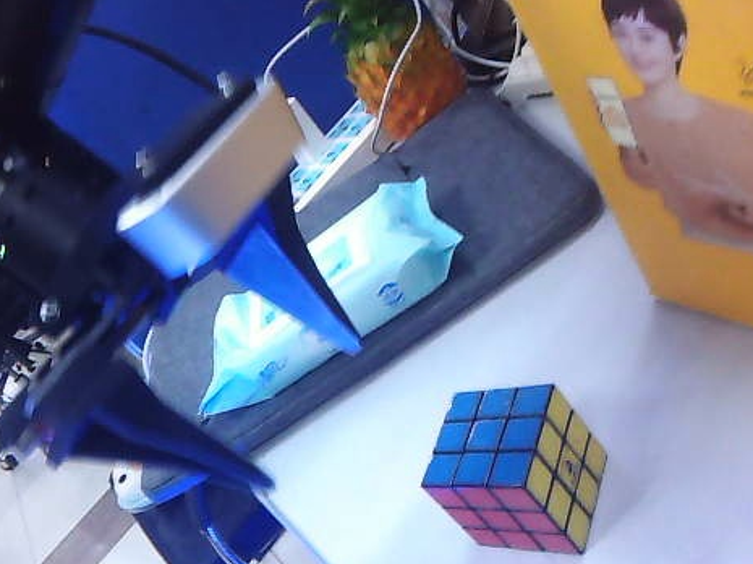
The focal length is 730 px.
Could you tell me the width of the cube located at (515,469)? (Unit: cm) -> approx. 8.0 cm
Tell me how far into the scene the cube located at (515,469) sits, measured from the camera. (Unit: cm) -> approx. 32.6 cm
